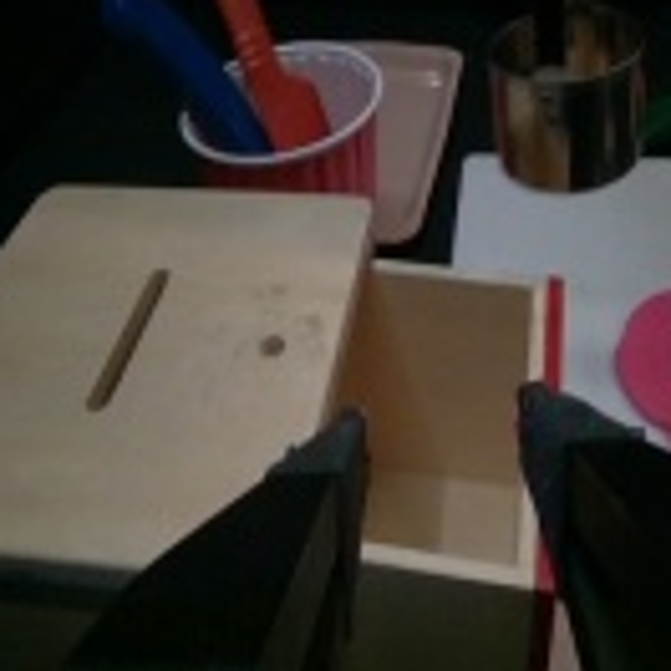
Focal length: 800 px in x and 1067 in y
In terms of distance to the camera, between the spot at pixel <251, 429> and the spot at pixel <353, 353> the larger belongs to the spot at pixel <353, 353>.
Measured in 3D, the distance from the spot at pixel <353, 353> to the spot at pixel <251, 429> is 91 mm.
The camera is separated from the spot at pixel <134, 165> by 586 mm.
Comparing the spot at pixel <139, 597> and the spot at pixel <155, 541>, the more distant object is the spot at pixel <155, 541>.
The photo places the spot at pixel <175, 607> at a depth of 85 mm.
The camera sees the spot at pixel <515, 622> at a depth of 215 mm.
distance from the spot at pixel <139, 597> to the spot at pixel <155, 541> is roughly 138 mm
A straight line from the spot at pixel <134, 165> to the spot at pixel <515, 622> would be 443 mm long.
